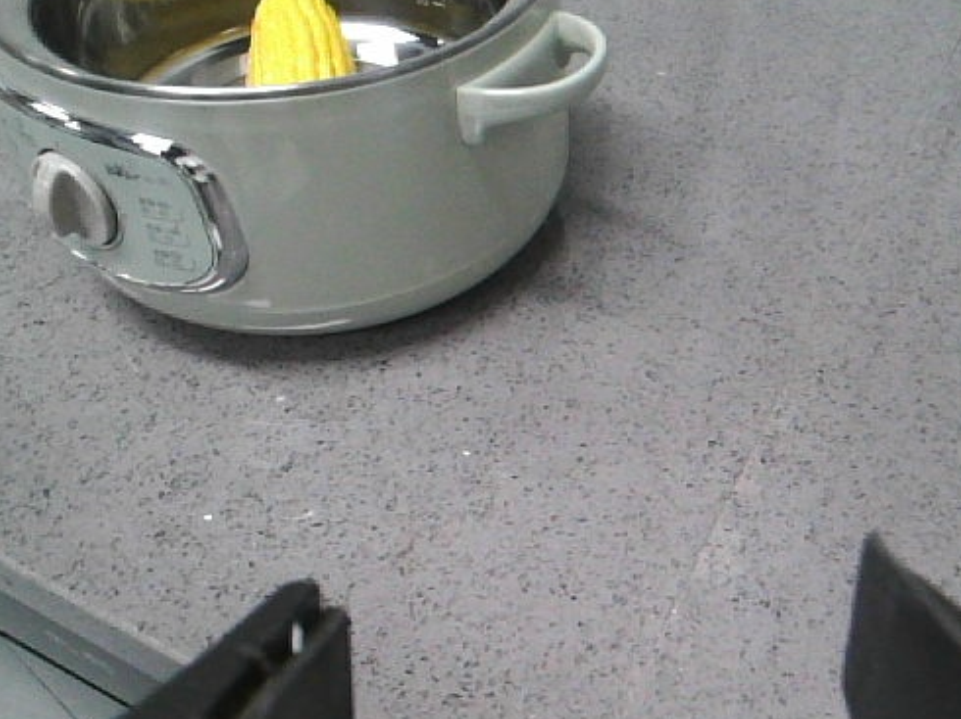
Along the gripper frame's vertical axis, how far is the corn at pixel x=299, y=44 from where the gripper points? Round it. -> The gripper should go 6 cm up.
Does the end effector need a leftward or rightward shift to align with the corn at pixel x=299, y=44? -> Left, I think.
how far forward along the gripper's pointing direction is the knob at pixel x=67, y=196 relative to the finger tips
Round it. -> About 27 cm, forward only.
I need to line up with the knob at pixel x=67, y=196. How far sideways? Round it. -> Close to 20 cm to the left.
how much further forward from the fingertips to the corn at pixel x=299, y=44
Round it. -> Looks like 36 cm.
